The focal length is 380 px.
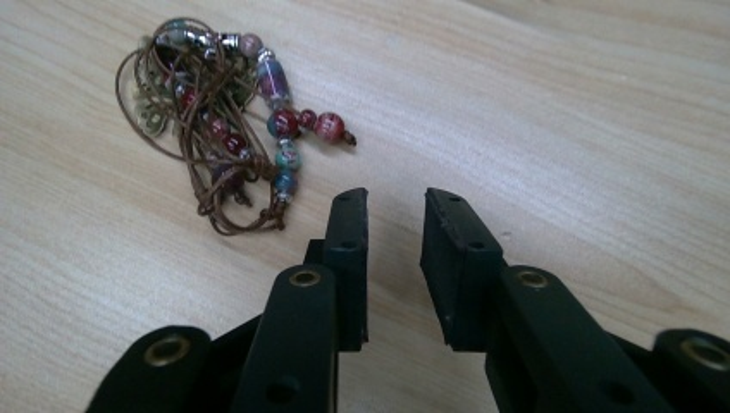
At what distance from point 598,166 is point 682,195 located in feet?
0.093

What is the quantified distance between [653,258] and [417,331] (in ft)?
0.259

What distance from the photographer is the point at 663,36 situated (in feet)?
0.443

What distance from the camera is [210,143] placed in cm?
12.1

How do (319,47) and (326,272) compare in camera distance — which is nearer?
(326,272)

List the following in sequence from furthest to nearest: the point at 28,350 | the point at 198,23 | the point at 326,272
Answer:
the point at 198,23 > the point at 28,350 > the point at 326,272

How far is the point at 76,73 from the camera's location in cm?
13.4

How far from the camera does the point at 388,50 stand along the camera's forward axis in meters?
0.135

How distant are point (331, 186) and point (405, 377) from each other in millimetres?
63

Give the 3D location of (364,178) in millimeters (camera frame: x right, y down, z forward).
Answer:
(0, -9, 125)

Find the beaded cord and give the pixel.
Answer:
(224, 112)

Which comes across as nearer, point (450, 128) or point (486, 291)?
point (486, 291)

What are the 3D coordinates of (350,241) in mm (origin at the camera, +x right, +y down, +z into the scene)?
(-3, 7, 77)

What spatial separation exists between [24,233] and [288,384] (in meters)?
0.126

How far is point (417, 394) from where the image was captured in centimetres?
11.1

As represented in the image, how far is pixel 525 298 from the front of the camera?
0.065 m

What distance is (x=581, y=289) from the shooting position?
11.7cm

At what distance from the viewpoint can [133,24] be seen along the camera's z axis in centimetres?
13.8
